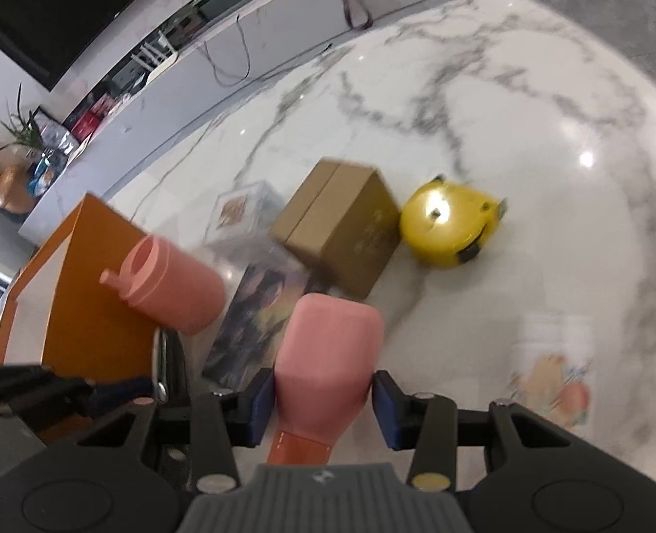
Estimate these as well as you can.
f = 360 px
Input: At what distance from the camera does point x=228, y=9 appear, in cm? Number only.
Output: 140.4
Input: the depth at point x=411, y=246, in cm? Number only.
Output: 20.7
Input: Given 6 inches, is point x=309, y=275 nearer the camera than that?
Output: nope
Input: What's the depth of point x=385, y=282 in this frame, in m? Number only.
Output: 0.223
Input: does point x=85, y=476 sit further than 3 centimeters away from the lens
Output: yep
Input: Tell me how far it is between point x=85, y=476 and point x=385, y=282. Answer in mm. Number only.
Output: 195
